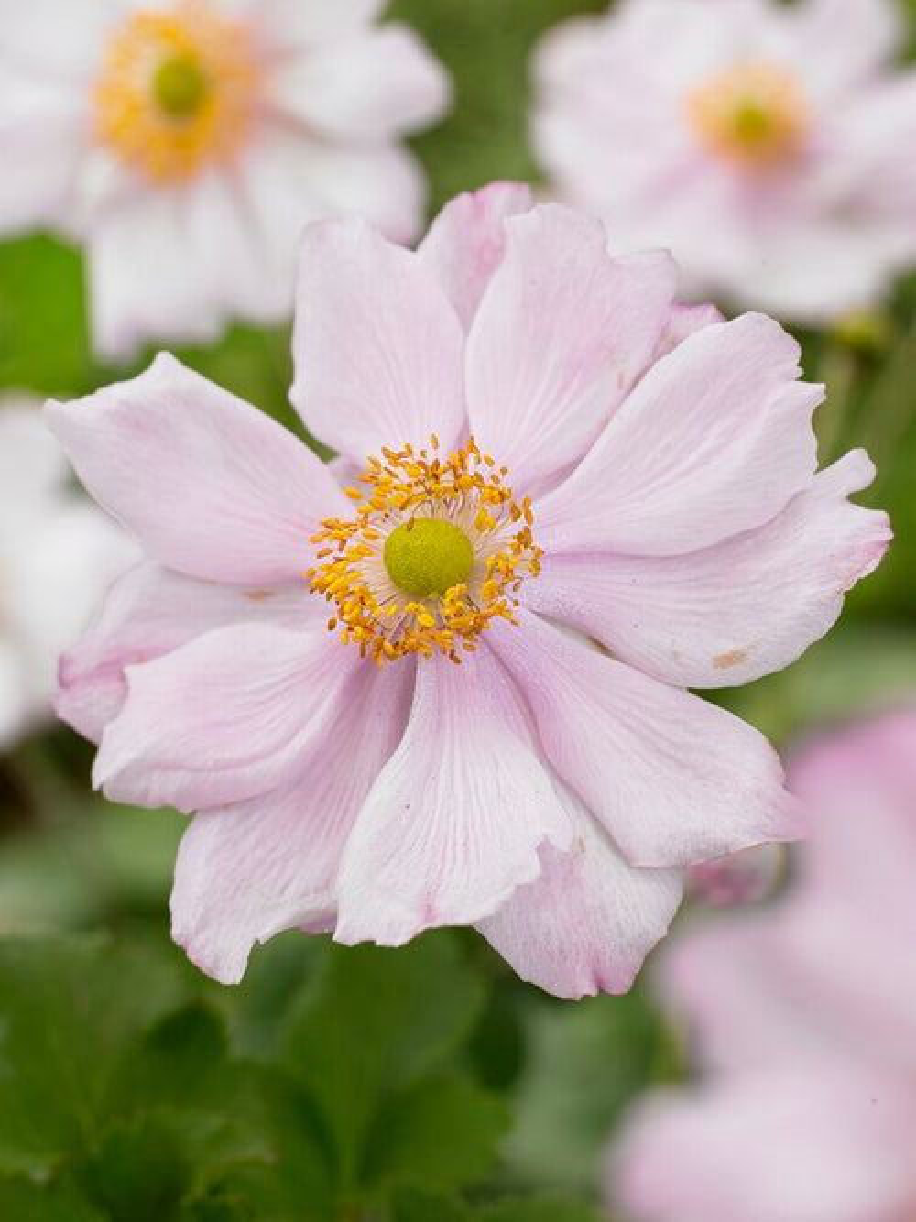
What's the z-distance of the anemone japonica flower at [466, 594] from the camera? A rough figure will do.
I'd say 8 in.

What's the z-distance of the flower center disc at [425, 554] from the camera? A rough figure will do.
I'd say 8 in.

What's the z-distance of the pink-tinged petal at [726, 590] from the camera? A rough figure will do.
I'd say 8 in.

